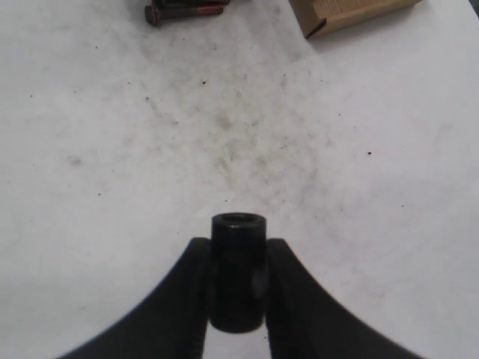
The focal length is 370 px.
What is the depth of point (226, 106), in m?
0.350
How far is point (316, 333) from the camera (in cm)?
6.8
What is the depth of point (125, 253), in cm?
31.1
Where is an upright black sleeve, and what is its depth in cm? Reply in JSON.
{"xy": [238, 274], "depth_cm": 10.7}
